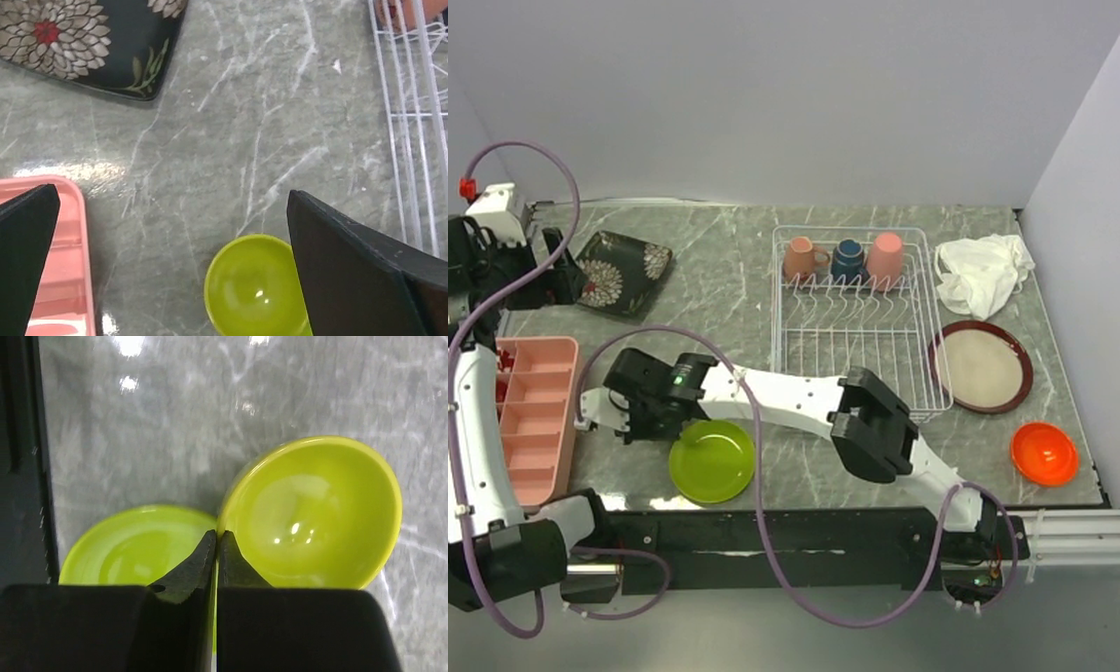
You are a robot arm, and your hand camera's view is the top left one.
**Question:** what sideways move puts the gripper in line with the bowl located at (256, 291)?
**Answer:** 7.9 cm to the right.

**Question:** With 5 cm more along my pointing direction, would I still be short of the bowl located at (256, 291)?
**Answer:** Yes.

